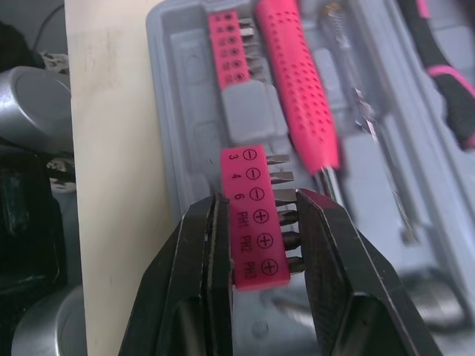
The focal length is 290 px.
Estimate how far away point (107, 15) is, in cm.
17.3
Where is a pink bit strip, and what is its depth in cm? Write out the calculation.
Position in the image: (246, 179)
Edges: (245, 147), (263, 288)
Apparent span = sqrt((263 - 245)^2 + (288 - 147)^2) = 142 px
Physical span: about 4.9 cm
Distance = focal length * physical span / apparent span = 290 * 4.9 / 142 = 10.0 cm
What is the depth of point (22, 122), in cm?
30.4
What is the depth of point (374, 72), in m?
0.137
